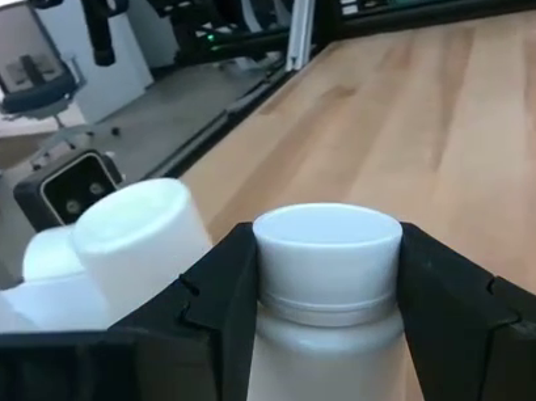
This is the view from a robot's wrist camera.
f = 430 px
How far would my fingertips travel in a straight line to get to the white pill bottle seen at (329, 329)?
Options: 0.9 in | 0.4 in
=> 0.9 in
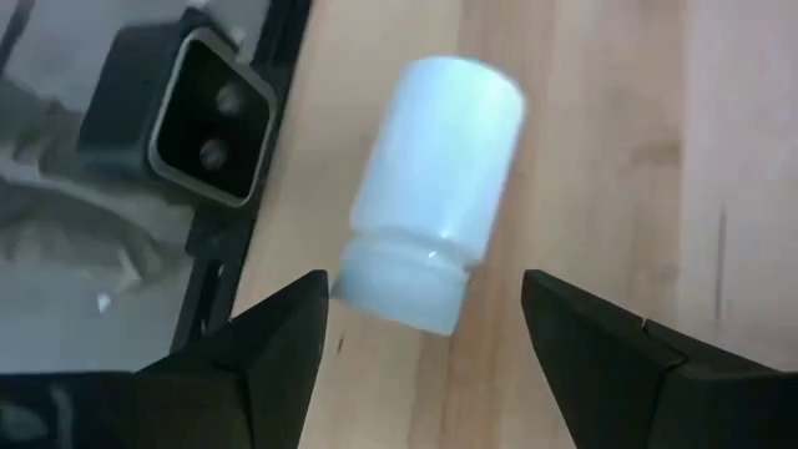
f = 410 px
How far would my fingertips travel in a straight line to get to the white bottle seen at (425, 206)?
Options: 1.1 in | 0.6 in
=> 1.1 in
